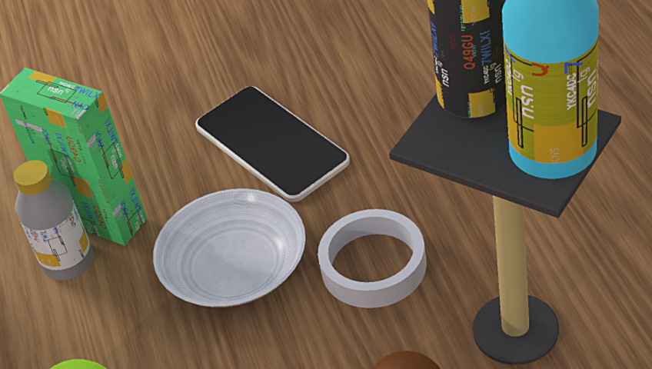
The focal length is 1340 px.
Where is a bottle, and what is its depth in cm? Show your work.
Pixel: (51, 222)
Opposite edges: (24, 231), (76, 208)
Apparent size = √((76 - 24)² + (231 - 208)²) = 57 px
Real size ≈ 5.0 cm
Depth = focal length × real size / apparent size = 1340 × 5.0 / 57 = 117.5 cm
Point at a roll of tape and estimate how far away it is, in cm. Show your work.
Pixel: (376, 289)
Opposite edges: (321, 268), (423, 248)
Apparent size = √((423 - 321)² + (268 - 248)²) = 104 px
Real size ≈ 9.1 cm
Depth = focal length × real size / apparent size = 1340 × 9.1 / 104 = 117.2 cm
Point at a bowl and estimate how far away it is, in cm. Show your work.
Pixel: (229, 247)
Opposite edges: (154, 269), (303, 226)
Apparent size = √((303 - 154)² + (269 - 226)²) = 155 px
Real size ≈ 13.7 cm
Depth = focal length × real size / apparent size = 1340 × 13.7 / 155 = 118.4 cm
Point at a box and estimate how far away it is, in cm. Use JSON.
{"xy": [77, 149], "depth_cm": 117.1}
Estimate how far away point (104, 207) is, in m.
1.221
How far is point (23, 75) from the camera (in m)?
1.183
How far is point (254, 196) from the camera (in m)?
1.239
